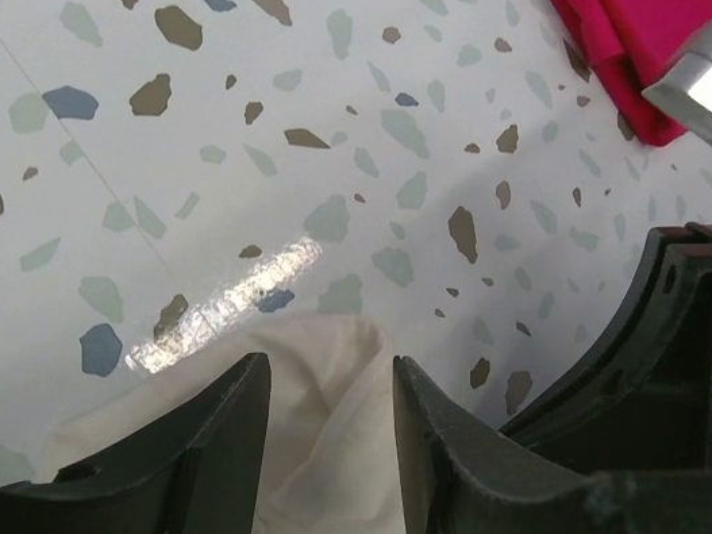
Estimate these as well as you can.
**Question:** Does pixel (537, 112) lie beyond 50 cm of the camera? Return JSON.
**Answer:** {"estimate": false}

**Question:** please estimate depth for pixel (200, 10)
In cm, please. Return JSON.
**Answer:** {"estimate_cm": 19.9}

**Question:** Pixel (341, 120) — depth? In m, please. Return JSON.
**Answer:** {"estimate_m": 0.215}

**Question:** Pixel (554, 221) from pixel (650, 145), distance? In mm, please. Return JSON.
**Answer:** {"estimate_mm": 99}

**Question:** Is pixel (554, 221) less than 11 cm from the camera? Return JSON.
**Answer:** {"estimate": false}

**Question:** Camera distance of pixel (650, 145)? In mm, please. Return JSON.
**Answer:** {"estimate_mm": 301}

